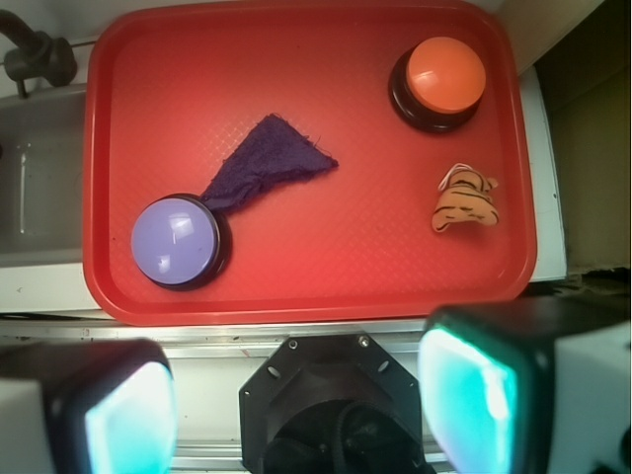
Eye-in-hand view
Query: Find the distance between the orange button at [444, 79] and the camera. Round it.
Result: ~27 cm
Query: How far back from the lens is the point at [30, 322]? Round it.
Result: ~29 cm
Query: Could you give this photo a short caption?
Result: A robot gripper hovers by a red tray of colourful odds and ends.
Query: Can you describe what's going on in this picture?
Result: A red tray holds two round domed buttons on black bases, a dark purple-blue piece of cloth and a small orange item with black stripes. Part of a grey sink and a tap shows at the left, and a gripper with glowing bluish-green fingers reaches in from the bottom.
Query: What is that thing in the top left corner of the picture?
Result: It looks like a dark grey tap beside a grey sink.
